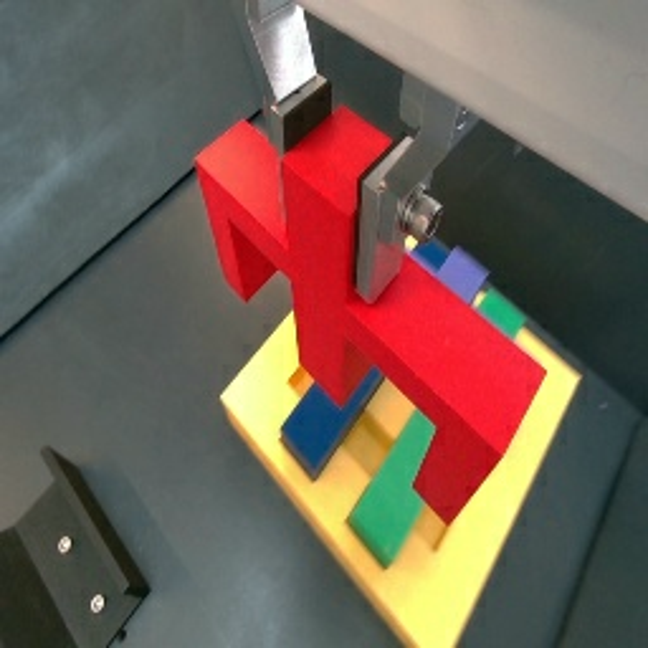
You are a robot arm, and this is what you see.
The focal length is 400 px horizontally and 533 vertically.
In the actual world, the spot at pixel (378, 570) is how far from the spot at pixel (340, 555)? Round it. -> about 4 centimetres
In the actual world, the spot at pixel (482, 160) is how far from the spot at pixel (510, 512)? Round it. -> about 26 centimetres
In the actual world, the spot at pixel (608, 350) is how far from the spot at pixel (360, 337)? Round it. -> about 37 centimetres
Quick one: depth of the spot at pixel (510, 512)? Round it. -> about 31 centimetres
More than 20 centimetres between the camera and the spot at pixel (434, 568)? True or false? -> true
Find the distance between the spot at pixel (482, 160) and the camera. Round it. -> about 40 centimetres
